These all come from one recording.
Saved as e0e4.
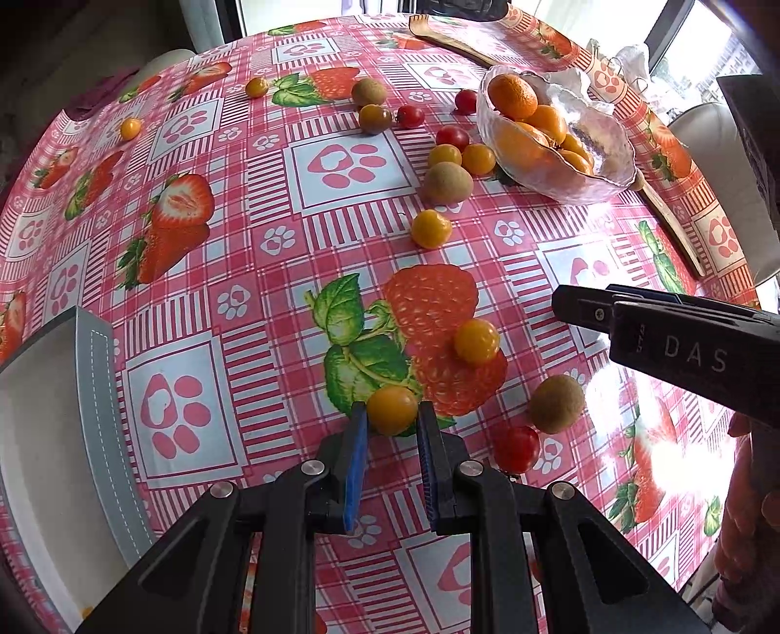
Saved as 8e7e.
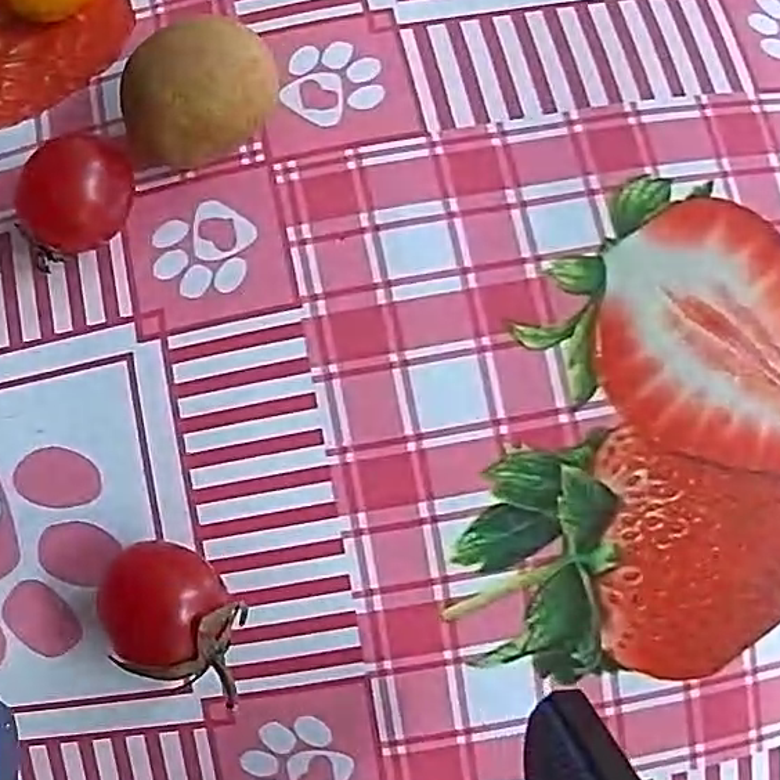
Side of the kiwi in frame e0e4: right.
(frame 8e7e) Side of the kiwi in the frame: left.
